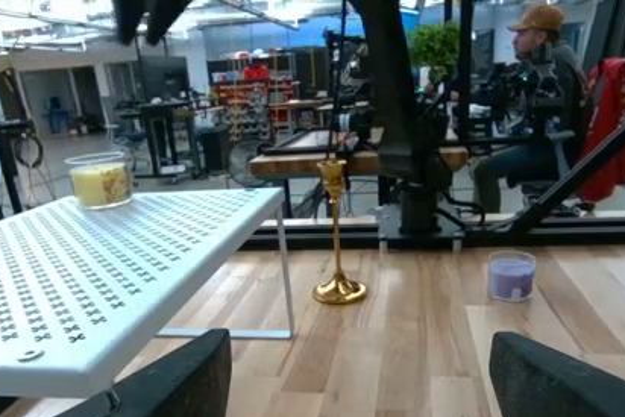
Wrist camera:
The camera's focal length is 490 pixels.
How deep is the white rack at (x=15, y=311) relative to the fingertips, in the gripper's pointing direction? 12.3 cm
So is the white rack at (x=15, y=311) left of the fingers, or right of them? Left
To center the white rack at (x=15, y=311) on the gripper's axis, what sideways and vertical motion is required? Left by 16.1 cm / down by 4.2 cm
